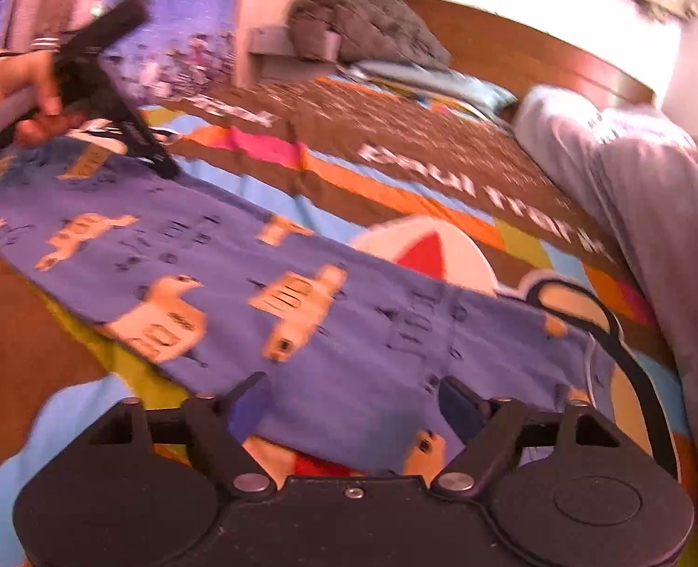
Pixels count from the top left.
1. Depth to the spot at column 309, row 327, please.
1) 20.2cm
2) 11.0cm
1
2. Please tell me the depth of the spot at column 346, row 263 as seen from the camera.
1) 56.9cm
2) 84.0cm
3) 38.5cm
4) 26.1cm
4
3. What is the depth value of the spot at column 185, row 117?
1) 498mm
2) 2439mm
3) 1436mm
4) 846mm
1
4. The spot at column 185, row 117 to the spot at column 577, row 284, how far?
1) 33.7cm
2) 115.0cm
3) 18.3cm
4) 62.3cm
4
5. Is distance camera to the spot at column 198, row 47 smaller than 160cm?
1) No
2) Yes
2
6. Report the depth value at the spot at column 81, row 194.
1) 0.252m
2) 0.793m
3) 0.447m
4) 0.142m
1
